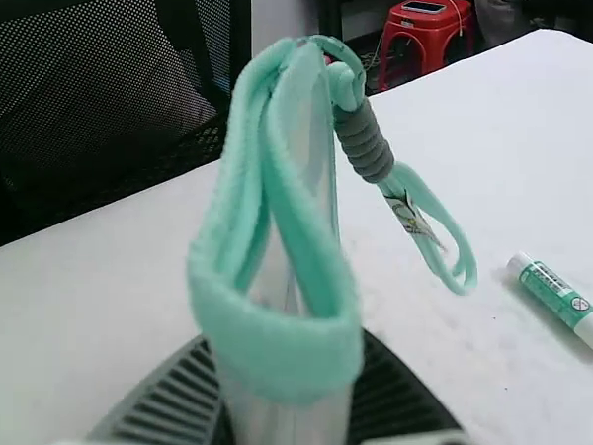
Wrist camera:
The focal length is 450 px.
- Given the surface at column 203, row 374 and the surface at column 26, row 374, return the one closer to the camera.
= surface at column 203, row 374
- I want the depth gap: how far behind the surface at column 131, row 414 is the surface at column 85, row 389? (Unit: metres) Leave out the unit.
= 0.206
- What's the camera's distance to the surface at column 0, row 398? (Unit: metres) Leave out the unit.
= 0.299
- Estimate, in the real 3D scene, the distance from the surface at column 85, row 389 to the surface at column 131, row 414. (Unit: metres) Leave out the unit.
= 0.242
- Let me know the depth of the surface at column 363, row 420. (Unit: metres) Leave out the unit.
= 0.092
